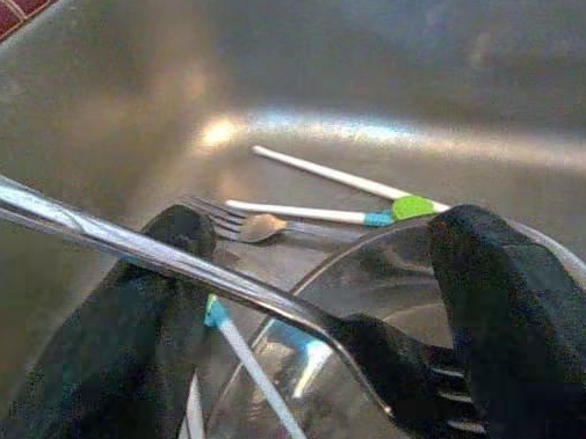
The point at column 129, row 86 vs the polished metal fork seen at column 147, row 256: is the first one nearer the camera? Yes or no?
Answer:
no
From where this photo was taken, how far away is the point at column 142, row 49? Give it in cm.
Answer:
It's about 25.2 cm away.
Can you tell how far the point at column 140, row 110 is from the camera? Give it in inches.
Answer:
Roughly 10.4 in.
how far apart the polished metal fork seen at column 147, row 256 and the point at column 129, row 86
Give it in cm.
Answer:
It's about 21.3 cm.
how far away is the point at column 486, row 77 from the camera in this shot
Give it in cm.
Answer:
Roughly 25.2 cm from the viewpoint.
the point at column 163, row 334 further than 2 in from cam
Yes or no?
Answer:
yes
